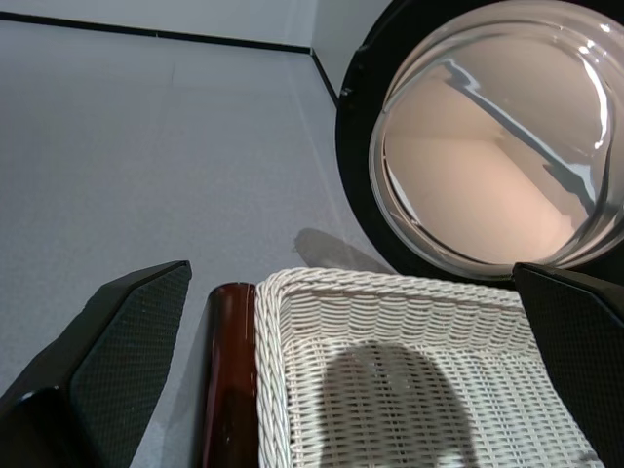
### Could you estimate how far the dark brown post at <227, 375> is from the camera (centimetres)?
Approx. 25.8 centimetres.

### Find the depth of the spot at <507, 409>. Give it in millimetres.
Approx. 323 millimetres.

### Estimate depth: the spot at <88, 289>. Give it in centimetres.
Approx. 68.7 centimetres.

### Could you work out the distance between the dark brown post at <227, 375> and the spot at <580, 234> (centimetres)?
Approx. 36.3 centimetres.

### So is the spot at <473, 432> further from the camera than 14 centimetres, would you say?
Yes.

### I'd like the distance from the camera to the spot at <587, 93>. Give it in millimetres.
Approx. 335 millimetres.

